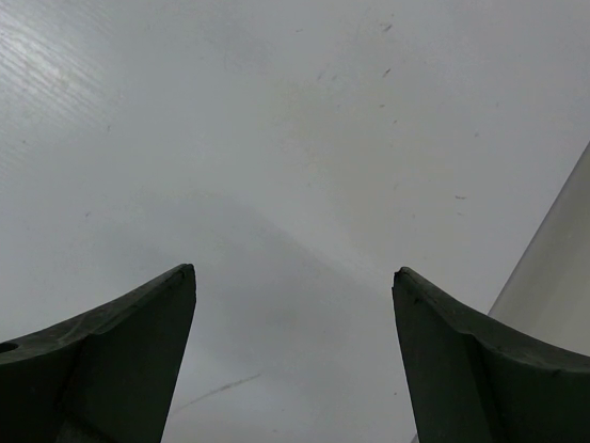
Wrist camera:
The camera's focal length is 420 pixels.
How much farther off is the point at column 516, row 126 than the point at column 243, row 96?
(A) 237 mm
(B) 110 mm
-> B
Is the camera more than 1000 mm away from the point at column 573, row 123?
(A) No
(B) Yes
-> A
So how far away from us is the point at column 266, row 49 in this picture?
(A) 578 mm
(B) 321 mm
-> B
